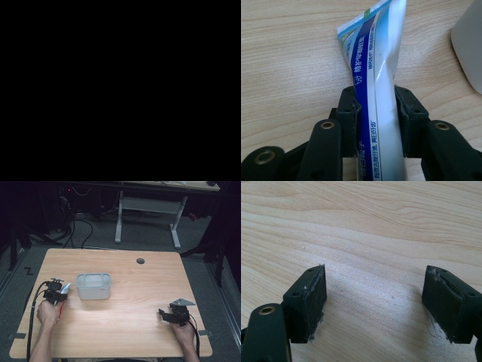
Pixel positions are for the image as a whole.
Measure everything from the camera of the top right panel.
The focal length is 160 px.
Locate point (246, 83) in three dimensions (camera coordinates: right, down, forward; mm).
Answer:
(-89, -6, 123)

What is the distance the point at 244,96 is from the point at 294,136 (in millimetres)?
51

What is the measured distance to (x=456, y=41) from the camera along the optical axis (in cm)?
12.2

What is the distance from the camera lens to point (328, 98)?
4.77 inches

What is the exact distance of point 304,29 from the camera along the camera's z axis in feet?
0.439

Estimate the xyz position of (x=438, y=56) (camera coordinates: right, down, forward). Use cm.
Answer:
(6.0, -2.6, 12.9)

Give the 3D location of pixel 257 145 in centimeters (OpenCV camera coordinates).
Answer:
(-7.3, 3.9, 11.3)

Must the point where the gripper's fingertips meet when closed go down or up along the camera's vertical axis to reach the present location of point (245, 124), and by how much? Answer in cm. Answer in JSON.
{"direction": "down", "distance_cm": 1.8}

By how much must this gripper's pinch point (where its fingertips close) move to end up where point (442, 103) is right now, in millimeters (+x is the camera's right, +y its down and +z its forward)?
(51, 3, 8)

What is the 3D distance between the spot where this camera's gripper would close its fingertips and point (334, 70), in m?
0.039

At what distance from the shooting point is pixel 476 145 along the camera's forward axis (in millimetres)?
115

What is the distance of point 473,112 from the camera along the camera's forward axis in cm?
12.0

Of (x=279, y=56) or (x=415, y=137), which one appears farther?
(x=279, y=56)

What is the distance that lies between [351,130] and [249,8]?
144mm

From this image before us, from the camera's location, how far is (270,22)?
0.135 metres

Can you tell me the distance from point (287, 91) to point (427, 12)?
13.1 cm

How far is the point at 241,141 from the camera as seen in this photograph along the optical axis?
0.114 meters

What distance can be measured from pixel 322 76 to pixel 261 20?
74 millimetres

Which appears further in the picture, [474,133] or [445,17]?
[445,17]

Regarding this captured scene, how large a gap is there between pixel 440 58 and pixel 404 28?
3.7cm

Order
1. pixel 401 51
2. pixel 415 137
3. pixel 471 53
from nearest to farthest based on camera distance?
pixel 415 137 → pixel 471 53 → pixel 401 51

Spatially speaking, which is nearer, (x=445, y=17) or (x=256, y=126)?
(x=256, y=126)

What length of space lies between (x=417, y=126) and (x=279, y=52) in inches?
4.59

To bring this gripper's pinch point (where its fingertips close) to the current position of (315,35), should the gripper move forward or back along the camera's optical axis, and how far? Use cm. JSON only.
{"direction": "forward", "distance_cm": 2.0}

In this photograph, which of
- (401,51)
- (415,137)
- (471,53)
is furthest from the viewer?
(401,51)

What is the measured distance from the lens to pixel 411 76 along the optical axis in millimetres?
125

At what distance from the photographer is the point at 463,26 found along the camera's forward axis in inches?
4.40
